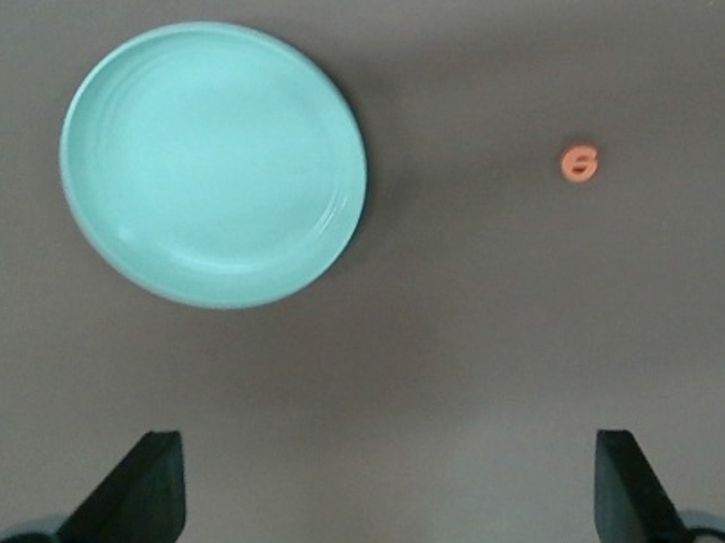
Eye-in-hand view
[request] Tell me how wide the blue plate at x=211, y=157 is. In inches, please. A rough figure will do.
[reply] approx. 8 in
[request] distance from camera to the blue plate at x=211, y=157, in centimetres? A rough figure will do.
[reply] approx. 47 cm
